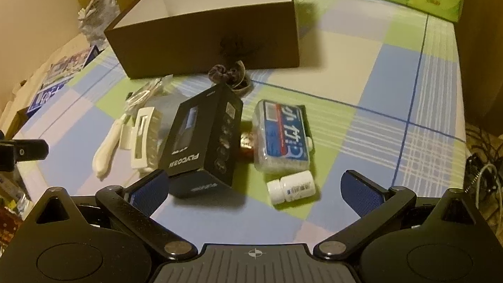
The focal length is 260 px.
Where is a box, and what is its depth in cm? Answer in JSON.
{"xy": [201, 147], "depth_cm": 25.6}
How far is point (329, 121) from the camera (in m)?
0.338
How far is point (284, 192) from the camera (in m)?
0.255
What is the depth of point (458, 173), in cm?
24.2
